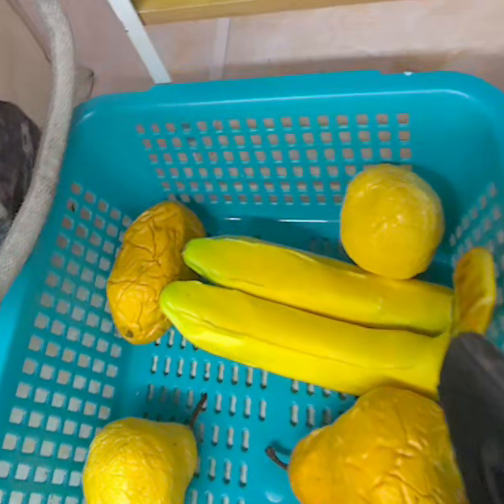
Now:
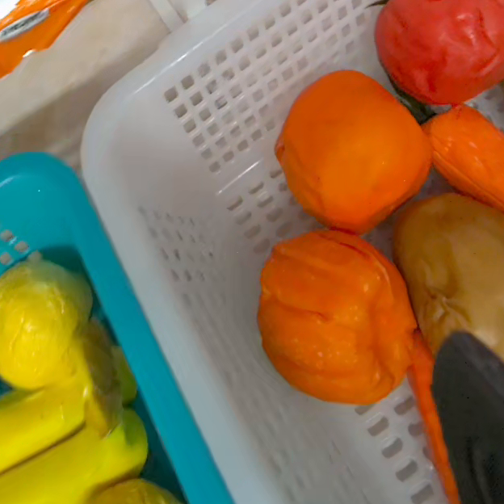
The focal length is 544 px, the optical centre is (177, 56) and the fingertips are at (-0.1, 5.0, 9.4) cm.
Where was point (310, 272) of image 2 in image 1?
out of view
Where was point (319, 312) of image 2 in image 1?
out of view
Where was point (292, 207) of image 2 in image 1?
out of view
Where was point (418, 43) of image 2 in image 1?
out of view
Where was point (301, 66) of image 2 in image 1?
out of view
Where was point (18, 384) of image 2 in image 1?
[356, 257]
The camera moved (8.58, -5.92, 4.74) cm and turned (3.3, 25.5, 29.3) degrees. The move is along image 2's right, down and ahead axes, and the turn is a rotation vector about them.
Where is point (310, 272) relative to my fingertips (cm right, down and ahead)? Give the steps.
Match in image 1: out of view, so can't triangulate
Depth ≈ 23.4 cm
Right of the camera ≈ 5.8 cm
Down from the camera ≈ 8.7 cm
Offset = (right, down, depth) - fingertips = (5.8, 8.7, 23.4) - (-0.1, 5.0, 9.4) = (5.9, 3.7, 14.0) cm
Would the fingertips close on that exact spot? no
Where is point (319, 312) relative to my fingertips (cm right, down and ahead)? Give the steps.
Match in image 1: out of view, so can't triangulate
Depth ≈ 22.3 cm
Right of the camera ≈ 5.8 cm
Down from the camera ≈ 9.9 cm
Offset = (right, down, depth) - fingertips = (5.8, 9.9, 22.3) - (-0.1, 5.0, 9.4) = (5.9, 4.9, 12.9) cm
Would the fingertips close on that exact spot? no
